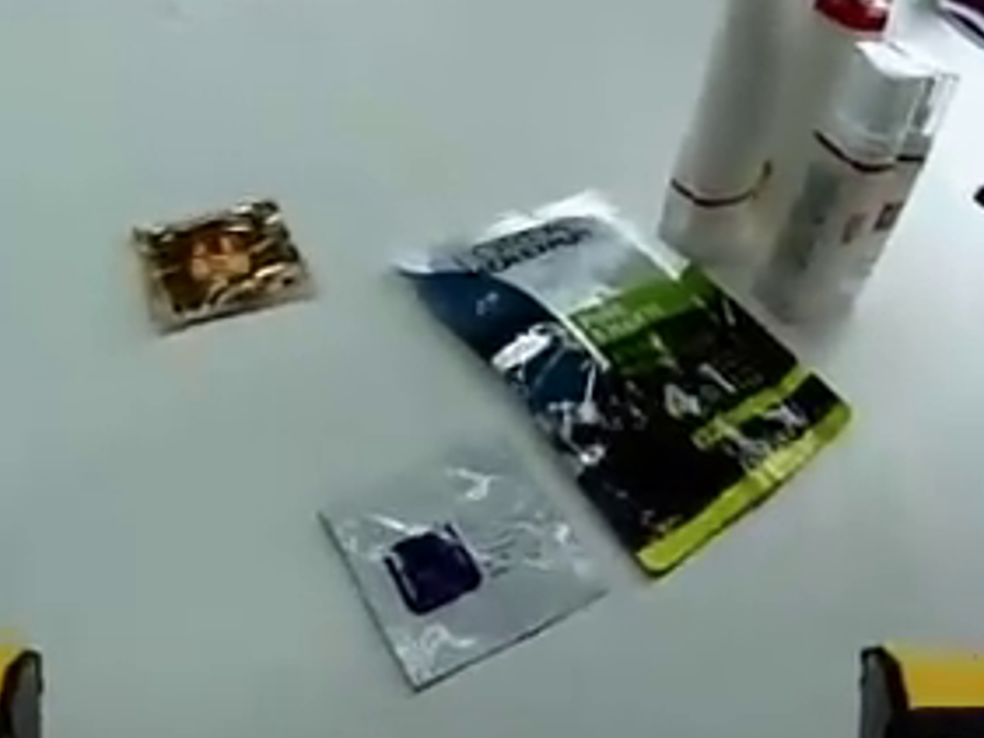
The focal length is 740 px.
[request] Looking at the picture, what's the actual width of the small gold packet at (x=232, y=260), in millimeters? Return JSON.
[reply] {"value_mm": 62}
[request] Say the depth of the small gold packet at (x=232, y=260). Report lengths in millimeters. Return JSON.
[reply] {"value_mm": 292}
